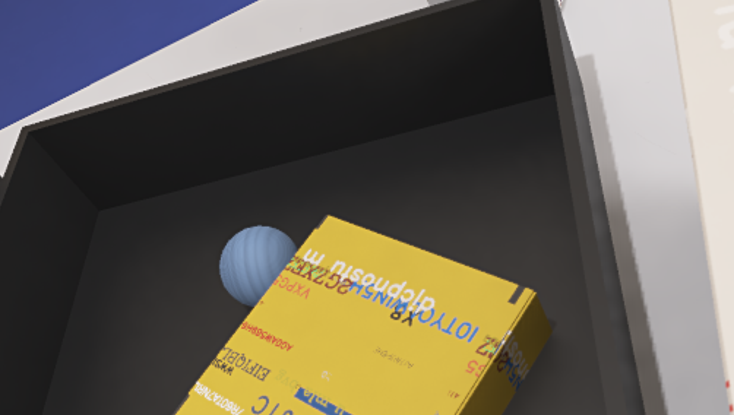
Query: Compare the depth of point 21,148 and the ball at pixel 255,262. Which is farther?
Result: point 21,148
Query: which is deeper point 40,237 or point 53,57
Result: point 53,57
Query: camera to point 215,320 distance pls
(in millimeters) Number only.
Result: 484
Query: What's the depth to point 462,215? (in millimeters) Number only.
Result: 468
